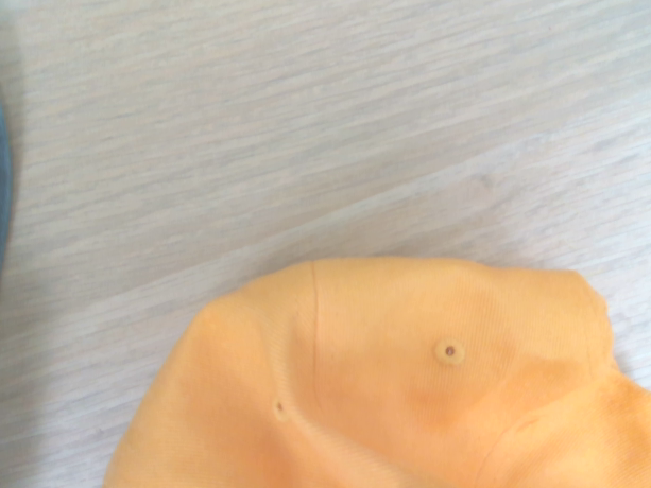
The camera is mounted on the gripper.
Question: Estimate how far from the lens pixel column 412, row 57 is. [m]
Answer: Around 0.220m.

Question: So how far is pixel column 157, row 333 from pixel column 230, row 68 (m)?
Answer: Looks like 0.097m.

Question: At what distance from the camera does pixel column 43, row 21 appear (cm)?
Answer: The depth is 21.9cm.

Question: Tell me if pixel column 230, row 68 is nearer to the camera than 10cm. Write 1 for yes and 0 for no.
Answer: 0

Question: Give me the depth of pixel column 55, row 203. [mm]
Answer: About 226mm from the camera.

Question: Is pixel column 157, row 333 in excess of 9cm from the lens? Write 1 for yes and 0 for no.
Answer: 1

